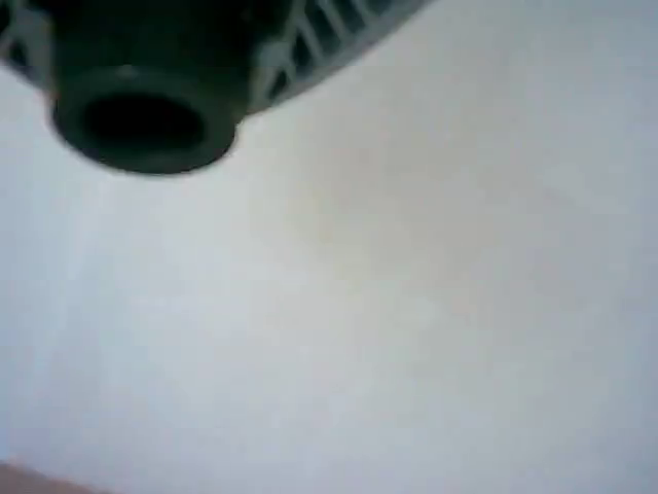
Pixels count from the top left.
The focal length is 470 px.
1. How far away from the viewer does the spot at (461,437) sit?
24.8 centimeters
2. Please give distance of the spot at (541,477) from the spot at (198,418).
17.8 centimeters
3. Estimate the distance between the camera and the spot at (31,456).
22.1 centimeters
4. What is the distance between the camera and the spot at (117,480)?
22.0 centimeters
